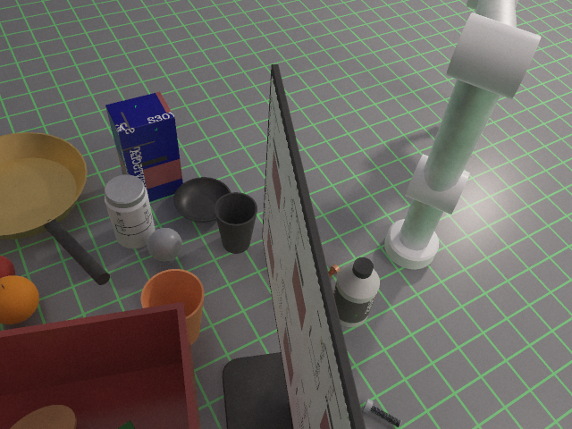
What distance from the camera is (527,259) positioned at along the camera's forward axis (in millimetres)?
991

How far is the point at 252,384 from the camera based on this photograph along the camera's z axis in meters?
0.804

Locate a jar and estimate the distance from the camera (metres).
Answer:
(129,210), 0.866 metres

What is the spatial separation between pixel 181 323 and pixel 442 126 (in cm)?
42.3

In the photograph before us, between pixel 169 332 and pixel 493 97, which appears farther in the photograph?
pixel 169 332

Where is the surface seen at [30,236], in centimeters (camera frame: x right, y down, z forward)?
(-43.7, 3.8, 95.2)

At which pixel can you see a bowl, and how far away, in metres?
(199, 198), 1.024 metres

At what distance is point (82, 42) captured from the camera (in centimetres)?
129.6

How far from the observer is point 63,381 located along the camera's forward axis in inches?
31.05

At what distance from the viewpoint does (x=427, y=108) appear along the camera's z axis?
1.240m

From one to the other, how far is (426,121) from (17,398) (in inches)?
37.19

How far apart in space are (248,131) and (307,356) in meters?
0.709

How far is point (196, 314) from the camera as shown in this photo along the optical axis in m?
0.764

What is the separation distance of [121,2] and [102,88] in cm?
34.5

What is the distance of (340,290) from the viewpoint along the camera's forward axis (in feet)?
2.689

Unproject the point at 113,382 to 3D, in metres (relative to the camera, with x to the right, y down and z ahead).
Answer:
(-0.251, 0.245, 0.803)

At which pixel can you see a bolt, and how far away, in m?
[381,413], 0.785 m

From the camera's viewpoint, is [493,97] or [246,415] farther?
[246,415]

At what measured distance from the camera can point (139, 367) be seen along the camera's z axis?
2.655 feet
